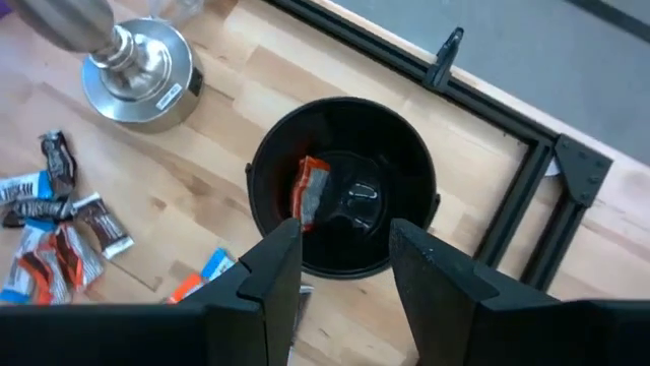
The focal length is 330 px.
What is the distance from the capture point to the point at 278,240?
0.086 meters

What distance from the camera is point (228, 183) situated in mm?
382

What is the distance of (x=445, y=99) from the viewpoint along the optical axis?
1.274ft

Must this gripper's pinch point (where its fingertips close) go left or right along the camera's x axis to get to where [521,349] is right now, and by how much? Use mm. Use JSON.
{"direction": "right", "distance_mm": 18}

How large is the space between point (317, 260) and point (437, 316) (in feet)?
0.721

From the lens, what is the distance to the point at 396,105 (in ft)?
1.284

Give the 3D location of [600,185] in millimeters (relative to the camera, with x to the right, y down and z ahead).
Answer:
(298, 4, 352)

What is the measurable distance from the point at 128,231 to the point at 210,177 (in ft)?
0.365

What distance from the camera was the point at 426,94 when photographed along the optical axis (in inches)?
15.47

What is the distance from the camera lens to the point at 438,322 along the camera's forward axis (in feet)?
0.241

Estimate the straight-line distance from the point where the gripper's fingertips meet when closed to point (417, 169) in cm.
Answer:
19.6

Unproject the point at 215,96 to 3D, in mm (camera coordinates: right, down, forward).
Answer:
(-131, -103, 398)

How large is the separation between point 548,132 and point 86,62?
52.4 cm

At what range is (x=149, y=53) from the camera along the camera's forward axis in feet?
1.157

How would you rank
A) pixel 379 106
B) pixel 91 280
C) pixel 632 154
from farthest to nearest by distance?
pixel 632 154 > pixel 91 280 > pixel 379 106

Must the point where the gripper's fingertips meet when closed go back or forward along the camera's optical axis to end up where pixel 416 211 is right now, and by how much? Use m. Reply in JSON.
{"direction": "forward", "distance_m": 0.181}

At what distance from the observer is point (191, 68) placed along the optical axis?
1.210ft

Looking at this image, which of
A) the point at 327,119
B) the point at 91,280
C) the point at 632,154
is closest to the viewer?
the point at 327,119

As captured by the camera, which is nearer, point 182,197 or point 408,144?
point 408,144

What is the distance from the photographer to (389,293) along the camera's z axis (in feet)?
1.183

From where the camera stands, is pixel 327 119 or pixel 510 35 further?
pixel 510 35

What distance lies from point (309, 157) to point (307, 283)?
5.46 inches

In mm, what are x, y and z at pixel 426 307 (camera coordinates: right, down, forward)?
(25, 31, 80)

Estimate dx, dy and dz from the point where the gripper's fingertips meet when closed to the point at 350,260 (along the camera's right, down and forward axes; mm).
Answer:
(13, 53, 191)

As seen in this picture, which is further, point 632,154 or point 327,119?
point 632,154

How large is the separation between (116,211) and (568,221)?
504 millimetres

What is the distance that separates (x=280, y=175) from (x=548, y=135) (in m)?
0.299
